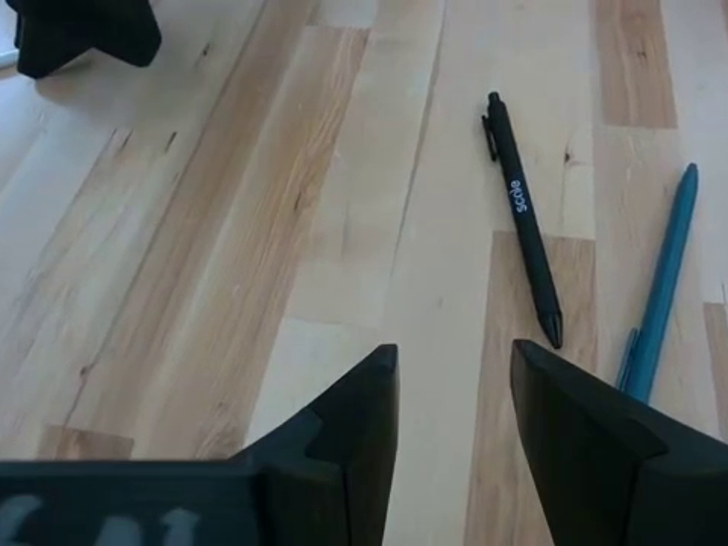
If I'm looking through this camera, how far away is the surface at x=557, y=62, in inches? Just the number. 11.0
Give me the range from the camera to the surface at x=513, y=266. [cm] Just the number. 21.8
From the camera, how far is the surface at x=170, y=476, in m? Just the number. 0.036
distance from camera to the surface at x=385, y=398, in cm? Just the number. 8.3
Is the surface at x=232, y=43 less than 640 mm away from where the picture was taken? yes
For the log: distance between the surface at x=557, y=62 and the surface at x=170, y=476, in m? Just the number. 0.308
